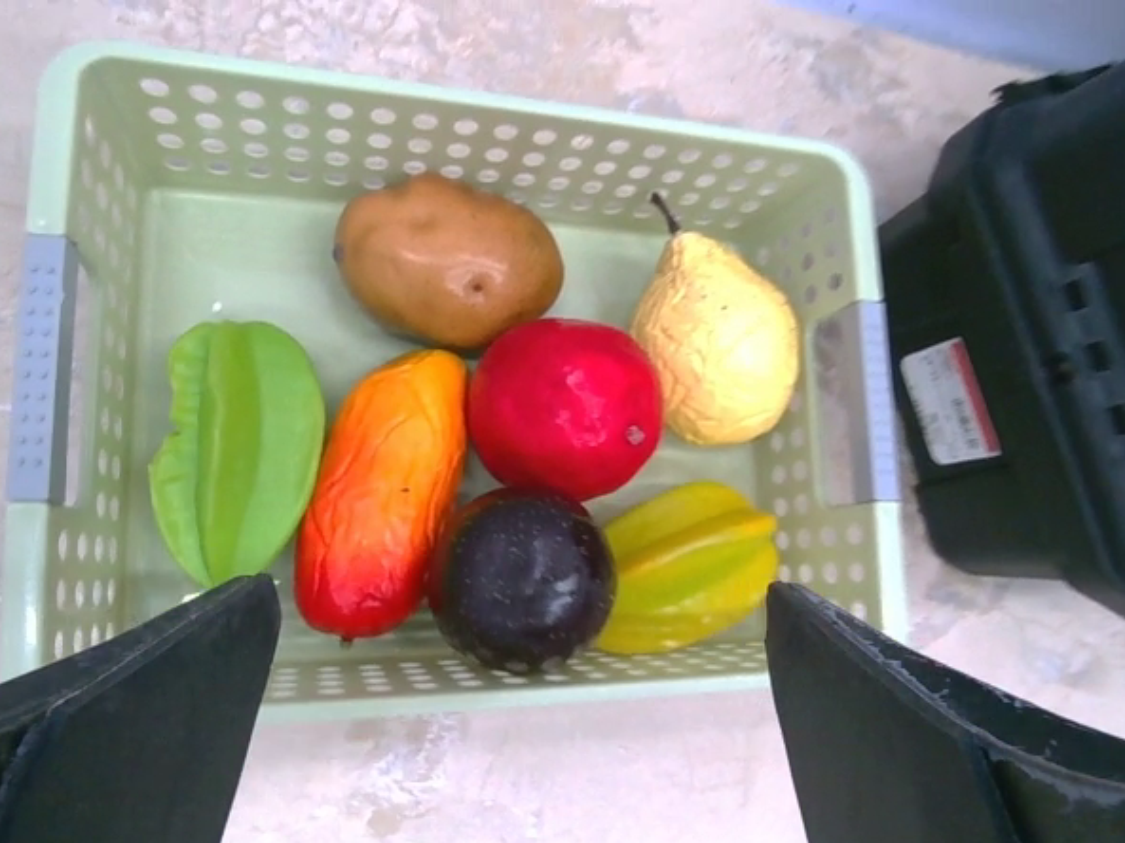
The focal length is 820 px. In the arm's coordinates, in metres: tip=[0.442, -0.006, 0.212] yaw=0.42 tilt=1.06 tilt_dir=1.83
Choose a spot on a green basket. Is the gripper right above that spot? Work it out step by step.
Green basket: at (446, 676)
Spot straight below the gripper: (423, 606)
Offset right in the image ≈ 0.009 m
Offset up in the image ≈ -0.024 m
Image right, in the arm's axes = (cos(yaw), sin(yaw)) = (cos(0.42), sin(0.42)) = (0.913, 0.408)
Image up, in the arm's axes = (-sin(yaw), cos(yaw)) = (-0.408, 0.913)
Move = offset right × image right + offset up × image up = 0.009 × (0.913, 0.408) + (-0.024) × (-0.408, 0.913) = (0.018, -0.018) m
Target = tip + move = (0.442, -0.006) + (0.018, -0.018) = (0.460, -0.024) m
Distance to move = √(0.018² + (-0.018)²) = 0.025 m
Lined up (within 0.02 m)? 0.025 ≥ 0.02, so no
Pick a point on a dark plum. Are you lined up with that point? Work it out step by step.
Dark plum: at (522, 580)
Spot straight below the gripper: (423, 606)
Offset right in the image ≈ 0.029 m
Offset up in the image ≈ 0.008 m
Image right, in the arm's axes = (cos(yaw), sin(yaw)) = (cos(0.42), sin(0.42)) = (0.913, 0.408)
Image up, in the arm's axes = (-sin(yaw), cos(yaw)) = (-0.408, 0.913)
Move = offset right × image right + offset up × image up = 0.029 × (0.913, 0.408) + 0.008 × (-0.408, 0.913) = (0.023, 0.019) m
Target = tip + move = (0.442, -0.006) + (0.023, 0.019) = (0.465, 0.013) m
Distance to move = √(0.023² + 0.019²) = 0.030 m
Lined up (within 0.02 m)? 0.030 ≥ 0.02, so no
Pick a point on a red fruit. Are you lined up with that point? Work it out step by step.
Red fruit: at (562, 407)
Spot straight below the gripper: (423, 606)
Offset right in the image ≈ 0.044 m
Offset up in the image ≈ 0.069 m
Image right, in the arm's axes = (cos(yaw), sin(yaw)) = (cos(0.42), sin(0.42)) = (0.913, 0.408)
Image up, in the arm's axes = (-sin(yaw), cos(yaw)) = (-0.408, 0.913)
Move = offset right × image right + offset up × image up = 0.044 × (0.913, 0.408) + 0.069 × (-0.408, 0.913) = (0.012, 0.081) m
Target = tip + move = (0.442, -0.006) + (0.012, 0.081) = (0.454, 0.075) m
Distance to move = √(0.012² + 0.081²) = 0.082 m
Lined up (within 0.02 m)? 0.082 ≥ 0.02, so no
